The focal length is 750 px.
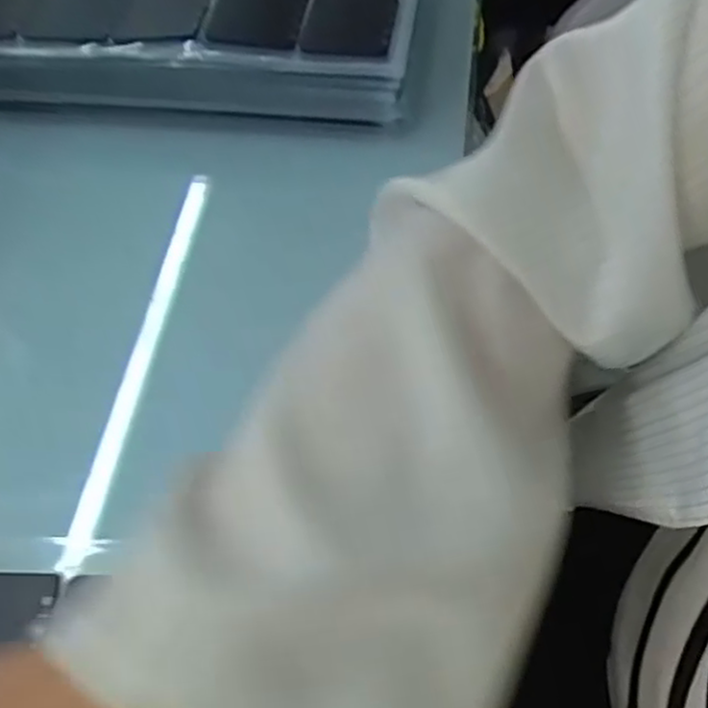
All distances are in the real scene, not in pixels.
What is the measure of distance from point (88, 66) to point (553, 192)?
0.309 metres

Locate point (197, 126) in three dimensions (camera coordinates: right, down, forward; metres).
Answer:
(-0.089, -0.133, 0.475)

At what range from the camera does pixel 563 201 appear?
263mm

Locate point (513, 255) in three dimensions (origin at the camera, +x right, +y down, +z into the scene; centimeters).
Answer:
(5.8, -3.5, 26.5)

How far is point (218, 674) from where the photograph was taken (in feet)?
0.684

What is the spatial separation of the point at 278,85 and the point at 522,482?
28.4 centimetres

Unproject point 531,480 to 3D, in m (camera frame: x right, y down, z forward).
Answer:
(0.065, 0.046, 0.262)

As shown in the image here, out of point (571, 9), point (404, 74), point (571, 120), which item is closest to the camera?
point (571, 120)

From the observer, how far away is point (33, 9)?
0.518m

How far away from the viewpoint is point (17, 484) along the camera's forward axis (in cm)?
135.2

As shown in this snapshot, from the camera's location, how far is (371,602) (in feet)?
0.720

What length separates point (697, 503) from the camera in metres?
0.262

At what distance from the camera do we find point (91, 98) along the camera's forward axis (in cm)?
47.5

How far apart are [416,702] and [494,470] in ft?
0.255

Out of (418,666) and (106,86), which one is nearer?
(418,666)

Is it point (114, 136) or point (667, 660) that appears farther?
point (114, 136)

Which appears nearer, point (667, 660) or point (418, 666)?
point (418, 666)

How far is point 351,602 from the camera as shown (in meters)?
0.218

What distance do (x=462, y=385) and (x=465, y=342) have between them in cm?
1.5

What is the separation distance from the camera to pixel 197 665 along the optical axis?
0.209 metres

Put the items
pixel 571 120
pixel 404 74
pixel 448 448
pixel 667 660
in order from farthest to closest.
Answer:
pixel 404 74 > pixel 667 660 > pixel 571 120 > pixel 448 448

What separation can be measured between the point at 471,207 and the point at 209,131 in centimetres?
25.2
